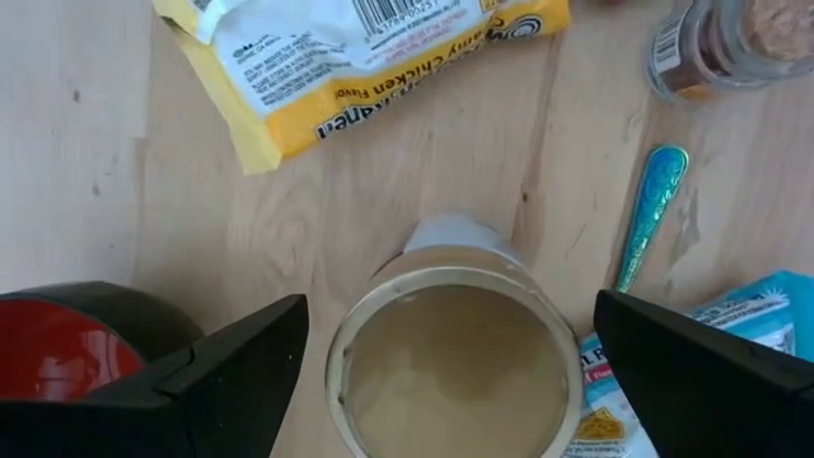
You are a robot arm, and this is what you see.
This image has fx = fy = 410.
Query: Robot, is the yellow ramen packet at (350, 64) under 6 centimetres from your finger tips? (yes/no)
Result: no
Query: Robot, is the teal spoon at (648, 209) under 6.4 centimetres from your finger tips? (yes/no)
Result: no
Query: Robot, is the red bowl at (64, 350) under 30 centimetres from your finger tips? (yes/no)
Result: yes
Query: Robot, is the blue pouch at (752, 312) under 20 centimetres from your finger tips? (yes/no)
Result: yes
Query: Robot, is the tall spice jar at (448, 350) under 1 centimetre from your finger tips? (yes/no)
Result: no
